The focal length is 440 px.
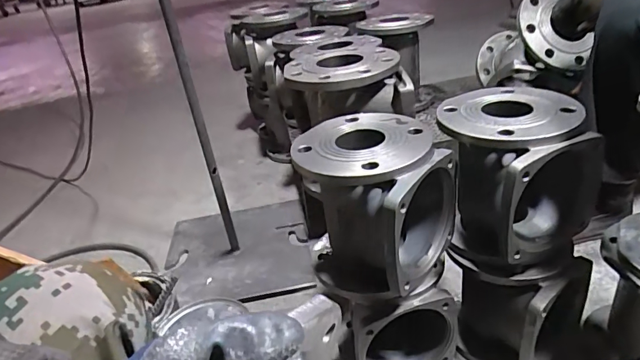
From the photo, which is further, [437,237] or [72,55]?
[72,55]

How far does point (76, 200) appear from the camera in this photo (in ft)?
4.811

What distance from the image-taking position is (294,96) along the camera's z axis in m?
1.041

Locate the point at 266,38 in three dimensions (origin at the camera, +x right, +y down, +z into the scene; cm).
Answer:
(-14.3, -37.6, 116.0)

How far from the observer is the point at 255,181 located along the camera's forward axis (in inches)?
53.33

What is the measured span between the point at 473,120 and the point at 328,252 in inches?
11.00

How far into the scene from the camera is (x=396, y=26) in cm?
97.1

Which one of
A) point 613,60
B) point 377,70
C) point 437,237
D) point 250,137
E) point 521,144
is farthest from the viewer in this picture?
point 250,137

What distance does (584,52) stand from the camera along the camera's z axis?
0.791 metres

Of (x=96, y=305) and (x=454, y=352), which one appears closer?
(x=96, y=305)

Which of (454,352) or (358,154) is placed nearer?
(358,154)

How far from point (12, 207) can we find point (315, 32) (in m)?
1.360

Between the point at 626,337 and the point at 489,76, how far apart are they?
57.8cm

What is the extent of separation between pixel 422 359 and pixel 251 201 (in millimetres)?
721

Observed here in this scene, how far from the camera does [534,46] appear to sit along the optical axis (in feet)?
2.721

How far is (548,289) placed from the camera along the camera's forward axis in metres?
0.572

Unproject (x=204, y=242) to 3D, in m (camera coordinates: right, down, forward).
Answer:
(-0.279, 0.152, 1.058)

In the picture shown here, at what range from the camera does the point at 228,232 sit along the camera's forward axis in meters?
1.030

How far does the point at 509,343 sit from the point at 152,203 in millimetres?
1087

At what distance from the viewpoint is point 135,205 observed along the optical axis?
1.387 meters

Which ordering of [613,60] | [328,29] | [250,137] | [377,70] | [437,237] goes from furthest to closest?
[250,137] → [328,29] → [613,60] → [377,70] → [437,237]

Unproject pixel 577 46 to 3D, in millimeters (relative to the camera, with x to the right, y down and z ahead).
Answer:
(465, -241, 789)

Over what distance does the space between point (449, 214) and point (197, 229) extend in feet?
2.369
